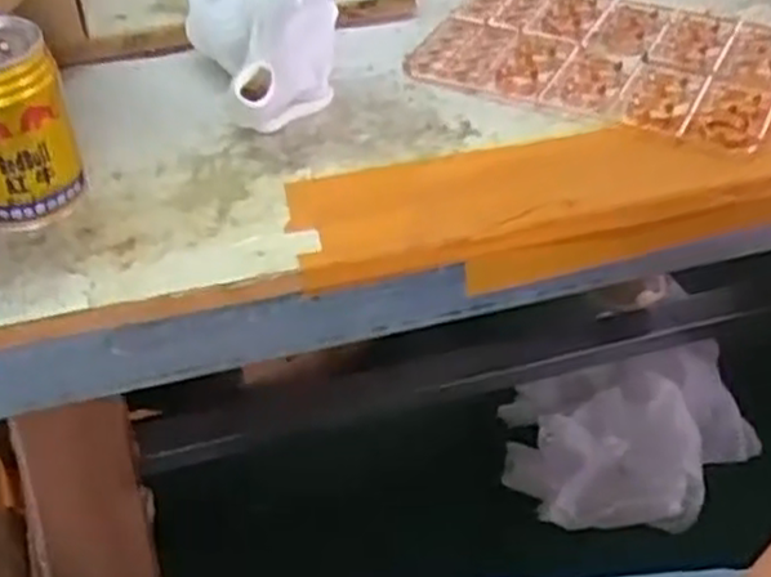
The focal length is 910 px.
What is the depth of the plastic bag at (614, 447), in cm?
116.8
